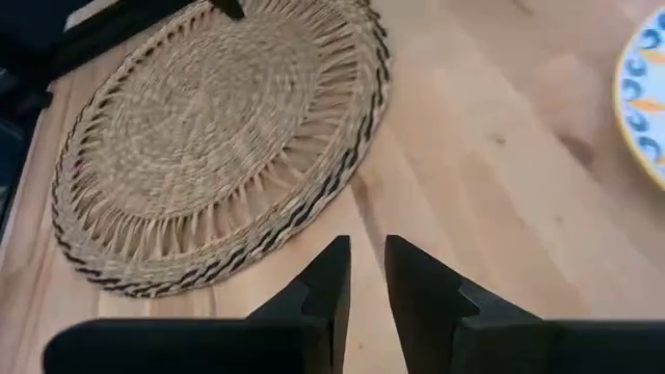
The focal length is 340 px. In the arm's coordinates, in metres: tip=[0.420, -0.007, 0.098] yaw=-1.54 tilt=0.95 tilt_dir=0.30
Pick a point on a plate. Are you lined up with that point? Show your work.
Plate: pixel (640, 68)
Spot straight below the gripper: (415, 306)
Gap right in the image ≈ 0.147 m
Gap up in the image ≈ 0.122 m
Image right, in the arm's axes = (cos(yaw), sin(yaw)) = (cos(-1.54), sin(-1.54)) = (0.031, -1.000)
Image up, in the arm's axes = (-sin(yaw), cos(yaw)) = (1.000, 0.031)
Move = gap right * image right + gap up * image up = 0.147 * (0.031, -1.000) + 0.122 * (1.000, 0.031) = (0.127, -0.143) m
New position = tip + move = (0.420, -0.007) + (0.127, -0.143) = (0.547, -0.150) m
Length of the move = sqrt(0.127^2 + (-0.143)^2) = 0.191 m
Lined up (within 0.02 m)? 0.191 >= 0.02, so no
